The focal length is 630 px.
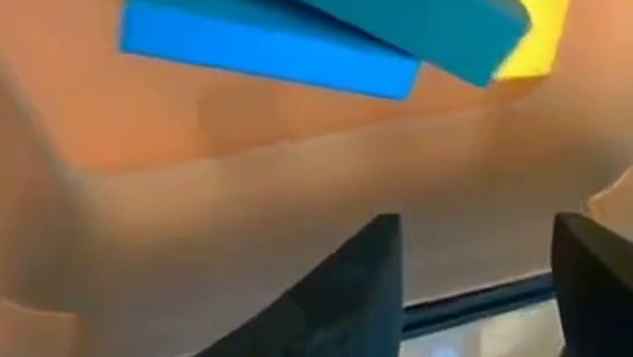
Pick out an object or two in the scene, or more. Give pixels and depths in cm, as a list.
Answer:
- orange tray [294,157]: 22.1 cm
- blue bar [265,35]: 15.7 cm

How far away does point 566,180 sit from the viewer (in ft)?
0.664

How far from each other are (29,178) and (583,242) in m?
0.162

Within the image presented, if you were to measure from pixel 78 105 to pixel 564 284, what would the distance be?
5.95 inches

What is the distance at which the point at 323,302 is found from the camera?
7.3 centimetres

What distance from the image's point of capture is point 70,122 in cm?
20.1

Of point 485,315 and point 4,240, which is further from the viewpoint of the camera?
point 485,315

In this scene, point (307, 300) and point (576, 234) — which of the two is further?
point (576, 234)

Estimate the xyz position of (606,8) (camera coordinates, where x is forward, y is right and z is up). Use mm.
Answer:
(190, 95, 55)

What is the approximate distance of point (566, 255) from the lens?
0.101 m

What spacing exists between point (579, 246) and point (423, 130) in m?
0.128

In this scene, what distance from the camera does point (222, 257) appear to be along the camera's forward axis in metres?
0.237

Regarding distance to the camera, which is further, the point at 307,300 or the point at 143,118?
the point at 143,118

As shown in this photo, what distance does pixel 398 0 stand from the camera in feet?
0.514

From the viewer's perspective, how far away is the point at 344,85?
0.169m

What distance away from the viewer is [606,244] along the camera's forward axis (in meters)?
0.087

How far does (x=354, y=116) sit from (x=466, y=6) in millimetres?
66

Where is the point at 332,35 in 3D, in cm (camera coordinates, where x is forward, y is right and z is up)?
(16.2, 0.5, 3.7)
